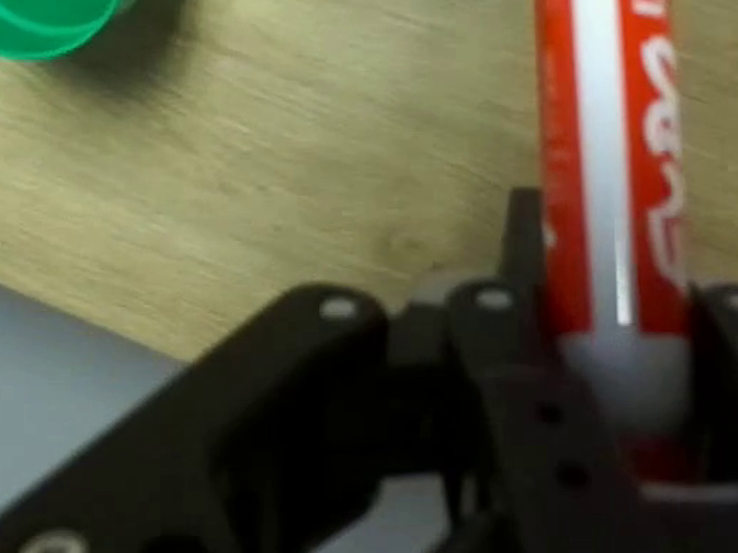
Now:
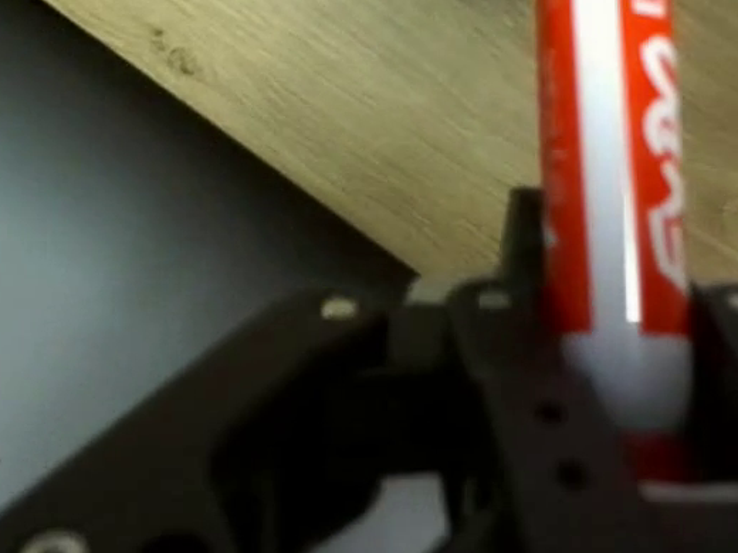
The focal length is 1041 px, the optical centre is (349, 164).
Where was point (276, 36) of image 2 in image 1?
out of view
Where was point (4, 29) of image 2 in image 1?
out of view
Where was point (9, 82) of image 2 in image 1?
out of view
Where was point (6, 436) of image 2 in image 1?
out of view
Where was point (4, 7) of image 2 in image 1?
out of view
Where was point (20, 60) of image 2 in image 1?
out of view
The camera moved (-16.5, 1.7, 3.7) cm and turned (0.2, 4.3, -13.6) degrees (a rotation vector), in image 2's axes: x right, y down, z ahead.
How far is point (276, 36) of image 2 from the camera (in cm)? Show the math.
Match in image 1: out of view, so can't triangulate
Depth by eye ~ 40.7 cm
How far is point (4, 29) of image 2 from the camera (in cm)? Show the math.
Match in image 1: out of view, so can't triangulate
Depth by eye ~ 110.4 cm
